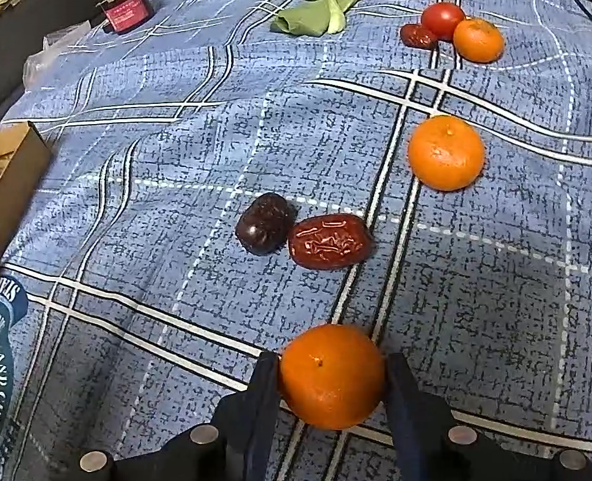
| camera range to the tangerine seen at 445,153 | 14.0 cm. |
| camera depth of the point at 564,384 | 10.0 cm. |
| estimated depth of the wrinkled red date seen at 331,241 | 13.7 cm. |
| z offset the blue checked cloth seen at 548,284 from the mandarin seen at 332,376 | 2.0 cm. |
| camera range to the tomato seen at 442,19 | 20.6 cm. |
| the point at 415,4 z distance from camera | 25.3 cm. |
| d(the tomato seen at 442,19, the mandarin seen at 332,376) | 23.1 cm. |
